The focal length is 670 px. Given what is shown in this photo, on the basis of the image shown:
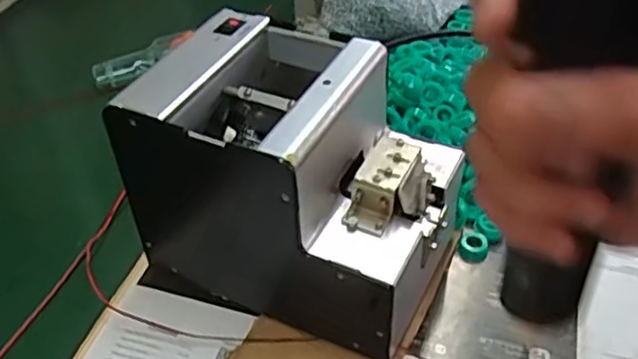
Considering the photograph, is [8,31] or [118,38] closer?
[8,31]

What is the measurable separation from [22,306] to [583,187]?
83.6cm

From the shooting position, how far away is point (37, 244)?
880 millimetres

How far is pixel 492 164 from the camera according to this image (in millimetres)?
225

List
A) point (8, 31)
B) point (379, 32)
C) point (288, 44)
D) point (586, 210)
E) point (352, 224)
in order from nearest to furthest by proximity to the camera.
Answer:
point (586, 210), point (352, 224), point (288, 44), point (379, 32), point (8, 31)

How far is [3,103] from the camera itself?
847mm

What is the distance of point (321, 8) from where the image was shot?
2.396 feet

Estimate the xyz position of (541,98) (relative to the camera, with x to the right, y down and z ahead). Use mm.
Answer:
(64, -23, 193)

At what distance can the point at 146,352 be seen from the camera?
16.63 inches

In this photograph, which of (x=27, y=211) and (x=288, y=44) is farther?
(x=27, y=211)

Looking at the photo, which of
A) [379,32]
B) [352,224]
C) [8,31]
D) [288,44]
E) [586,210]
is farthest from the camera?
[8,31]

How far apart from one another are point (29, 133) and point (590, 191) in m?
0.812

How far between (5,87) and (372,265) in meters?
0.649

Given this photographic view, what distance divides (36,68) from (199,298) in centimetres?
59.7

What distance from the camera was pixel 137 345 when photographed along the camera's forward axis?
0.426 meters

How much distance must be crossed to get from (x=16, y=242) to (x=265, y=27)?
59.2 centimetres

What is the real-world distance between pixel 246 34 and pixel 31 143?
1.845ft

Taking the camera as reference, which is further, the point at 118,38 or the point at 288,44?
the point at 118,38

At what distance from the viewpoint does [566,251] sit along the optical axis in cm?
22.9

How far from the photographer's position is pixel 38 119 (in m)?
0.878

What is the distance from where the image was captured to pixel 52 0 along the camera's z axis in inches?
44.56

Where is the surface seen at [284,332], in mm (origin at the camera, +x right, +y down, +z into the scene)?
(-22, 98, 427)

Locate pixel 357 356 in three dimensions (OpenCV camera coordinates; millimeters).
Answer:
(23, 109, 411)
